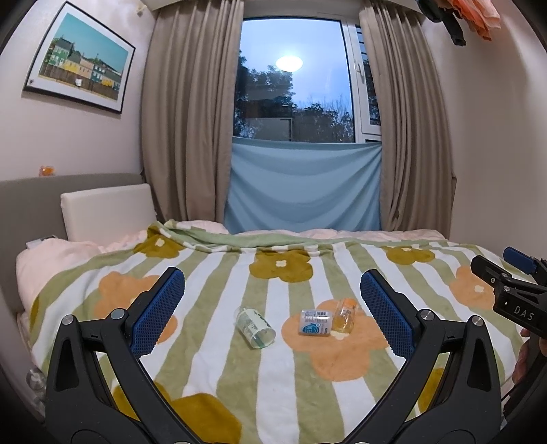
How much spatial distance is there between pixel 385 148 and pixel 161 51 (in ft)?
5.632

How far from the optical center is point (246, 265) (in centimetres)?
79.0

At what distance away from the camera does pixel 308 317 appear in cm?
44.0

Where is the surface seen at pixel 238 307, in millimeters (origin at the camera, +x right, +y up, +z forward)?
(-97, -275, 548)

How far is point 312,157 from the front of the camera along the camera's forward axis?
1.349m

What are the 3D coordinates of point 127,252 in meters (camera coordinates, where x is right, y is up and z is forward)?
(-0.579, -0.164, 0.680)

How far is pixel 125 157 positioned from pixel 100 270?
0.879m

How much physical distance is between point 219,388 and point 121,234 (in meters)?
0.901

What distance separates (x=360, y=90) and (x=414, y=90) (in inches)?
16.50

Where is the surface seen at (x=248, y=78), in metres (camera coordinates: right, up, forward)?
(-0.181, 0.964, 1.310)

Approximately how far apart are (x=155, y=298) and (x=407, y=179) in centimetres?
142.6

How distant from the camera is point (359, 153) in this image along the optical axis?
1.341 metres

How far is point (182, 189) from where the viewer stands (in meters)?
1.174

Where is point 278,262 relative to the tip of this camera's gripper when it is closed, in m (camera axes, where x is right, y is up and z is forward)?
(0.021, -0.171, 0.694)

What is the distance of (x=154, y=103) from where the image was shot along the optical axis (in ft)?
3.592

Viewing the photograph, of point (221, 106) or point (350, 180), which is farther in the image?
point (350, 180)

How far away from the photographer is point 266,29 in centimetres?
122.0

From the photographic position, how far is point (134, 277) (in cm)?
53.4

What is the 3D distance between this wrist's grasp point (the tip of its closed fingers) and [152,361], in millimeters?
399

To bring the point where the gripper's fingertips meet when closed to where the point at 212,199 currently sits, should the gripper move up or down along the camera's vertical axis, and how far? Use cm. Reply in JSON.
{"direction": "up", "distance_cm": 10.3}

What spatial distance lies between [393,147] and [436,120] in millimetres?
496

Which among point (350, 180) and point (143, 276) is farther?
point (350, 180)

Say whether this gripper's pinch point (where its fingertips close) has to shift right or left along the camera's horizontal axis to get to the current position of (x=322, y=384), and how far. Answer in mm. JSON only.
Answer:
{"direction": "right", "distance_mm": 93}

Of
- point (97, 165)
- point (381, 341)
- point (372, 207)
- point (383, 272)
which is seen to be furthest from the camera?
point (372, 207)

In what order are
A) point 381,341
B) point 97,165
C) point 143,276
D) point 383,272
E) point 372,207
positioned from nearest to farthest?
point 381,341
point 143,276
point 383,272
point 97,165
point 372,207

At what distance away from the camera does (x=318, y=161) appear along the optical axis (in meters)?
1.353

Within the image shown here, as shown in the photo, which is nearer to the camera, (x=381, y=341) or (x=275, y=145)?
(x=381, y=341)
